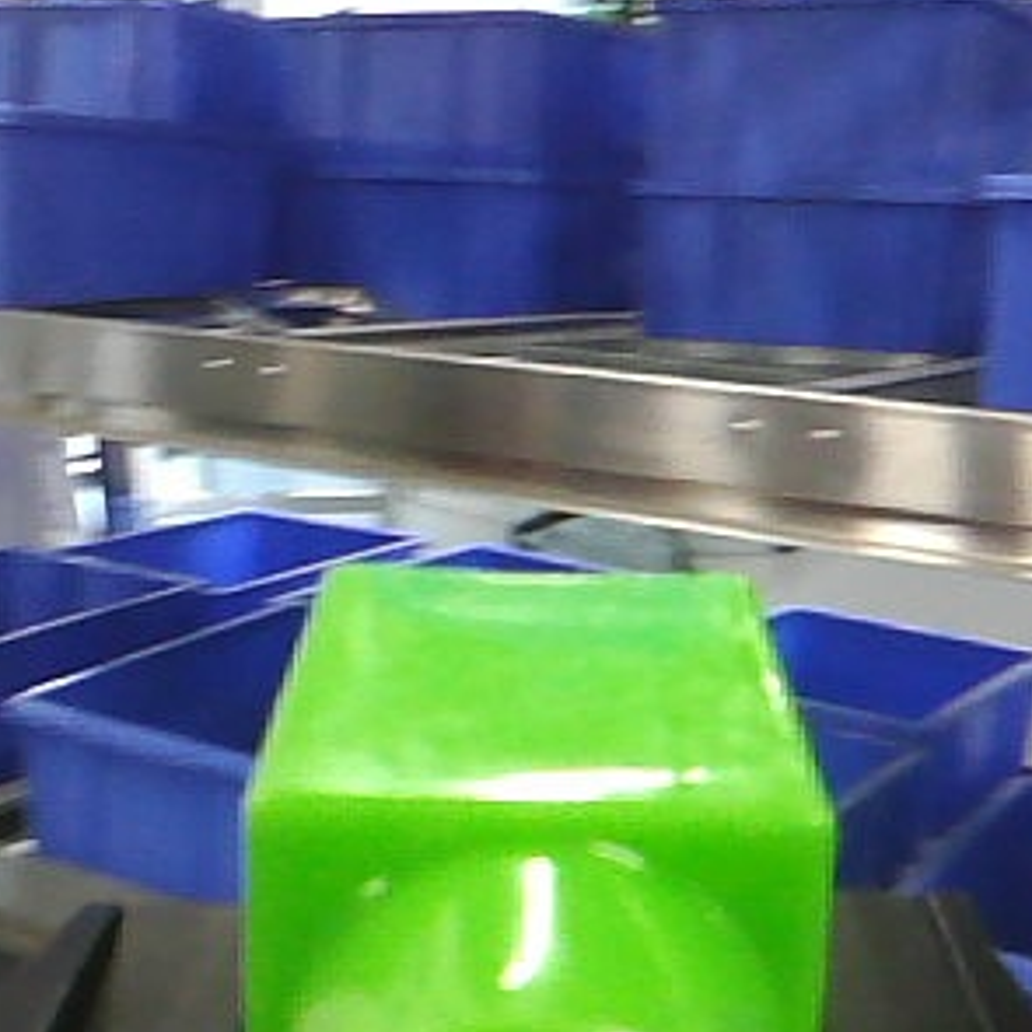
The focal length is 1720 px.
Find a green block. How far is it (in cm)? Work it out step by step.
Location: (522, 813)
Opposite edges: (243, 998), (824, 1007)
Apparent size = sqrt((824 - 243)^2 + (1007 - 998)^2) = 581 px
True size ≈ 3.2 cm
Distance = focal length * true size / apparent size = 1720 * 3.2 / 581 = 9.5 cm
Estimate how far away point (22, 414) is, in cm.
150.2
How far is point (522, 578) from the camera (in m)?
0.128
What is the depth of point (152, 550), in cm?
232.8
